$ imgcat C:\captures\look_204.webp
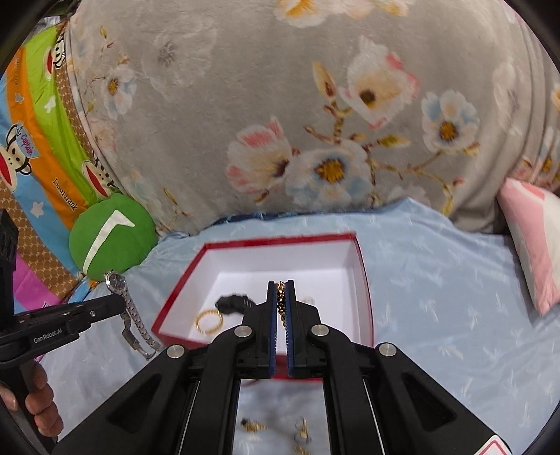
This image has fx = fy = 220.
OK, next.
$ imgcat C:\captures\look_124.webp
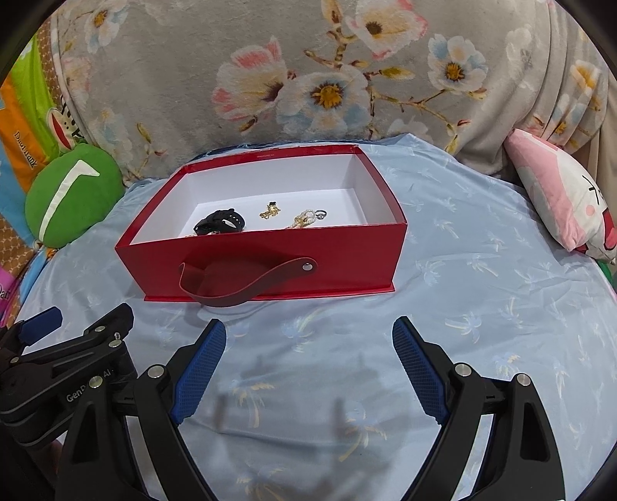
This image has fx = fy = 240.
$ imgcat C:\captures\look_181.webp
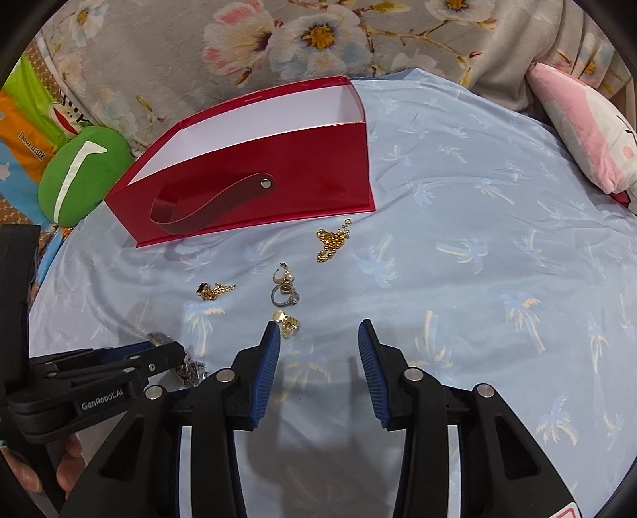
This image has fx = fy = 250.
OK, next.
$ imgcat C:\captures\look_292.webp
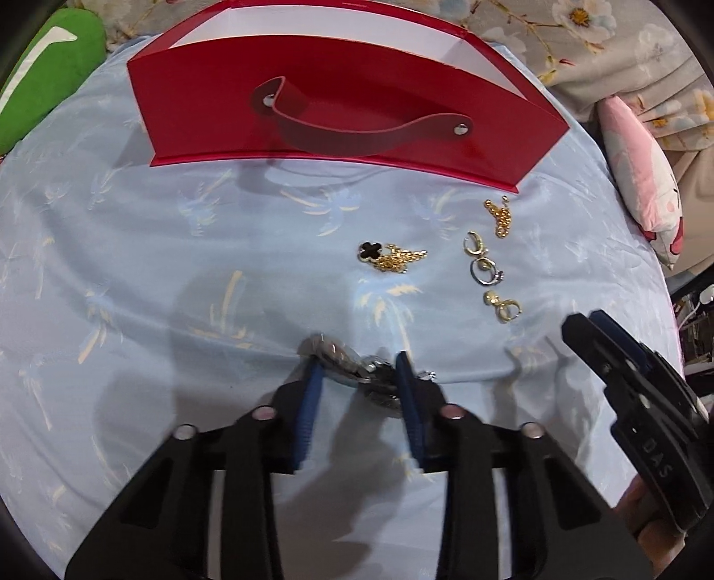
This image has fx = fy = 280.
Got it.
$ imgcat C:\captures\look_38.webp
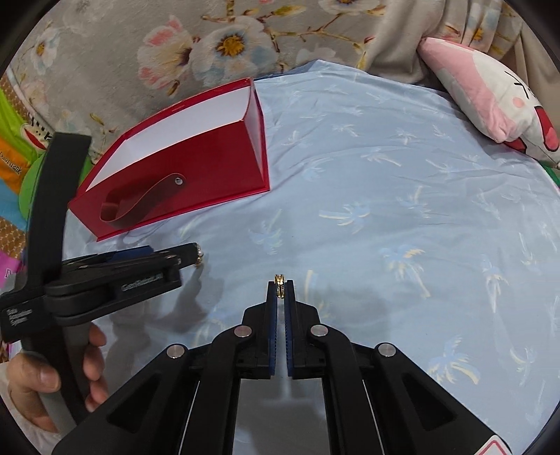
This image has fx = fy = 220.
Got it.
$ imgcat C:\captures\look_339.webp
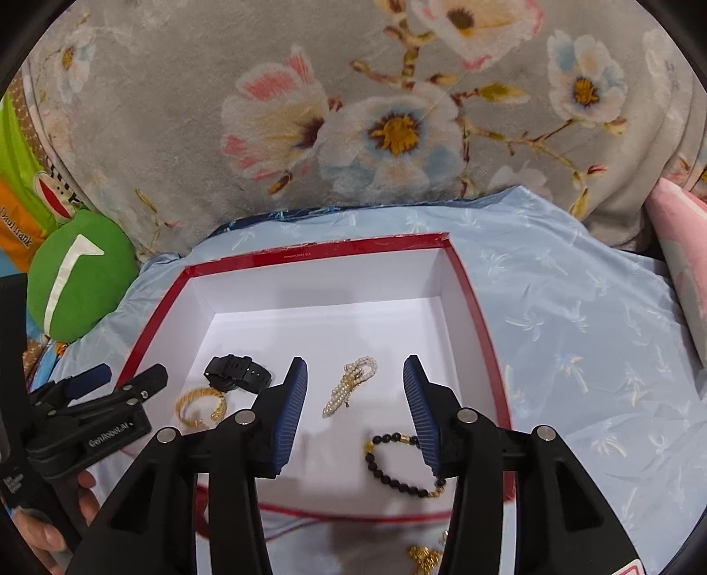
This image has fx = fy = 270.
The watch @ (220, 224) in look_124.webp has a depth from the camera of 13.6 inches.
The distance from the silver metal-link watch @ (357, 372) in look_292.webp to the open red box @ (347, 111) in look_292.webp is 6.1 inches.
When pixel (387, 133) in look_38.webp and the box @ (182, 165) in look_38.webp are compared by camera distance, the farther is pixel (387, 133) in look_38.webp.
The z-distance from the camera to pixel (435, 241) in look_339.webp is 10.8 inches.
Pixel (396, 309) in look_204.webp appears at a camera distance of 13.2 inches.
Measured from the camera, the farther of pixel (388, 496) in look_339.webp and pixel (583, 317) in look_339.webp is pixel (583, 317) in look_339.webp.
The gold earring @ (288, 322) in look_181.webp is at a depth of 7.1 inches.
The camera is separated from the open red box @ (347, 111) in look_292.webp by 5.9 inches.
